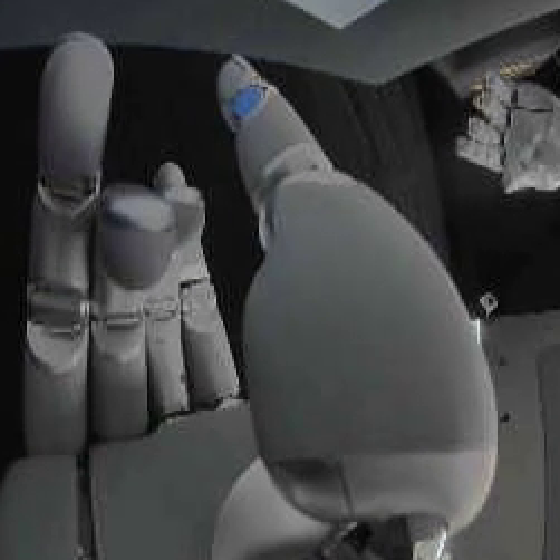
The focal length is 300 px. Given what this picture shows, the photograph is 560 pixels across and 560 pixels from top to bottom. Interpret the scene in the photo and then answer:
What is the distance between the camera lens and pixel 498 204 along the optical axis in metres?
2.264

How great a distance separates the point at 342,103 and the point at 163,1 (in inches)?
44.19

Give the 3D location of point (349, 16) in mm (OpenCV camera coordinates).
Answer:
(85, -232, 279)

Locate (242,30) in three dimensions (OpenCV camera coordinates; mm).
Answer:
(-33, -197, 250)

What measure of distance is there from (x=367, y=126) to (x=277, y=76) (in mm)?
657

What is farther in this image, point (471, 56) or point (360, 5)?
point (471, 56)

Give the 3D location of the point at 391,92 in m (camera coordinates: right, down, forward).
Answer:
(0.747, -0.942, 1.713)

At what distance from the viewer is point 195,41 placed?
23.9 cm

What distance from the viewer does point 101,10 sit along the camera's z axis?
0.477 feet

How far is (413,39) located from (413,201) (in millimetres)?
1505

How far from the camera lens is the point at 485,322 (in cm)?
263.5

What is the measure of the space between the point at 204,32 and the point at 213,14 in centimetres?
2.5

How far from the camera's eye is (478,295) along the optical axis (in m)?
2.638

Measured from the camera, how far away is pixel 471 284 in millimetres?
2652

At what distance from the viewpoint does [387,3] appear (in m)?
0.279

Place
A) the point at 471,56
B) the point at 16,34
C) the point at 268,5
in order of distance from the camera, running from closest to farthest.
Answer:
the point at 16,34 → the point at 268,5 → the point at 471,56

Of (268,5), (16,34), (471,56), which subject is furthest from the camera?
(471,56)

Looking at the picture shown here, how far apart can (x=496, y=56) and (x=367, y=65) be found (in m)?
1.014

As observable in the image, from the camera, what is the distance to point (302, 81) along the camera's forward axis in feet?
3.066

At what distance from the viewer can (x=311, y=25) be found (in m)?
0.287

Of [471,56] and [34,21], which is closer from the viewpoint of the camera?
[34,21]

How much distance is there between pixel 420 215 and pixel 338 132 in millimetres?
1067
